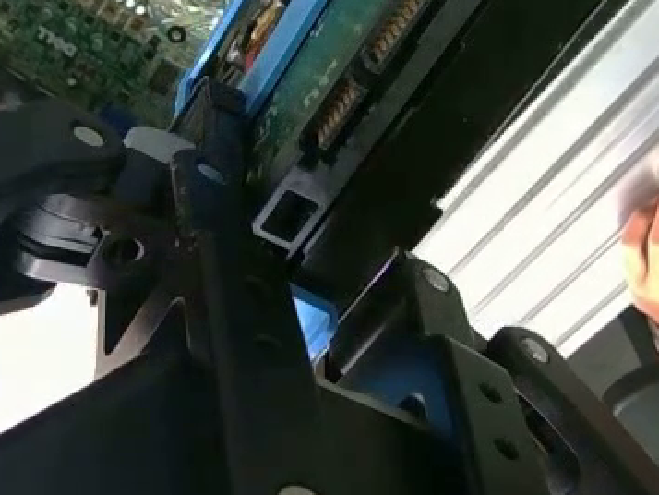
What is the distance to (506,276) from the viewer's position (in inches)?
23.46

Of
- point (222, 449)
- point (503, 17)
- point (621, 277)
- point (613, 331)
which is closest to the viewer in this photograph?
point (222, 449)

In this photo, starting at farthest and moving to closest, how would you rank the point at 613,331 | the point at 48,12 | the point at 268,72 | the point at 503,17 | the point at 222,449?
the point at 613,331, the point at 48,12, the point at 268,72, the point at 503,17, the point at 222,449

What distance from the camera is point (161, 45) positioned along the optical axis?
0.444m

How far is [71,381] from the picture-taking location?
628 mm

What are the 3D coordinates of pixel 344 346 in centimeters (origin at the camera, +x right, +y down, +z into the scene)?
(0.2, 1.7, 12.7)

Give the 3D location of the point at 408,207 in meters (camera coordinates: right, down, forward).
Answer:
(0.014, -0.007, 0.131)

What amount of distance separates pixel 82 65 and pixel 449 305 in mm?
387

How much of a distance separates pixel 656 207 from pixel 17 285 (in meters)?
0.518

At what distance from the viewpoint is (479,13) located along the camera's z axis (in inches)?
4.49

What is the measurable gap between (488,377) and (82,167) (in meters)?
0.062

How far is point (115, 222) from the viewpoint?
4.23 inches

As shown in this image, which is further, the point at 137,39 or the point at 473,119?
the point at 137,39

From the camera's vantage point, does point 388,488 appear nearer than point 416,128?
Yes

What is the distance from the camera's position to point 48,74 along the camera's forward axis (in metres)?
0.447

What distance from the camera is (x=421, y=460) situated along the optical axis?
0.292 feet

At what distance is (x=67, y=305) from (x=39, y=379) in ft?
0.298

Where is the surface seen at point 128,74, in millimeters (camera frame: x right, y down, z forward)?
(-129, -111, 453)

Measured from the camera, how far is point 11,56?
0.438 meters

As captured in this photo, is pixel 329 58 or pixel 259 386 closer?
pixel 259 386

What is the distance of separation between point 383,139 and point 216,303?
0.052 metres

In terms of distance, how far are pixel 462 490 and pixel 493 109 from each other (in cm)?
6.4

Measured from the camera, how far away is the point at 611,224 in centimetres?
57.5
